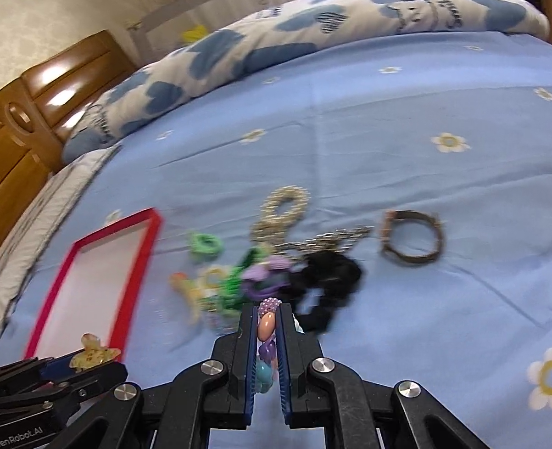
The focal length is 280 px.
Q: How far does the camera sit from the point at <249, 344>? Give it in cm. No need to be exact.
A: 9 centimetres.
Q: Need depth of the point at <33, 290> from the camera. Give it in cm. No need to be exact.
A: 44 centimetres.
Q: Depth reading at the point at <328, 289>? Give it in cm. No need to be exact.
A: 21 centimetres.
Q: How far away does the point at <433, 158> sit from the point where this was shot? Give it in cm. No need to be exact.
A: 30 centimetres.
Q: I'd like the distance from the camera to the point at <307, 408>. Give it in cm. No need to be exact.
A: 6 centimetres.
